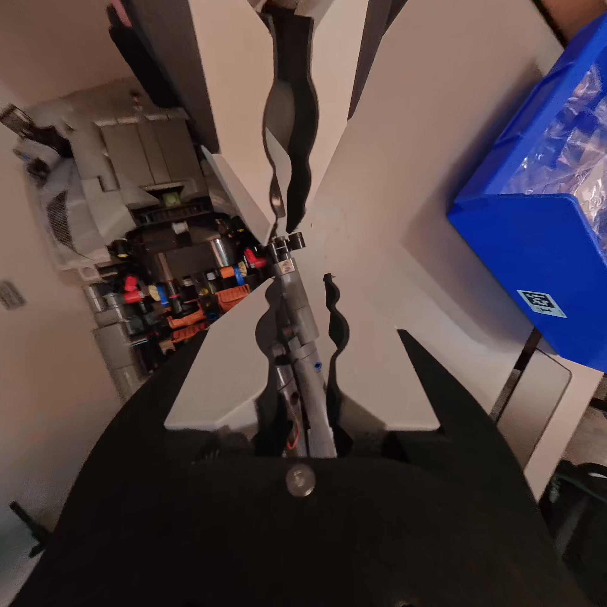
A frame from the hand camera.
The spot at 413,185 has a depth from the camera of 9.2 in.
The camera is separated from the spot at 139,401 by 2.7 in.
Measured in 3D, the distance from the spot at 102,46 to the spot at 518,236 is 12.6 in.
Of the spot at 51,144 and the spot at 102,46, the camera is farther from the spot at 102,46.
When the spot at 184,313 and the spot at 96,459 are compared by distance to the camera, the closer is the spot at 96,459.
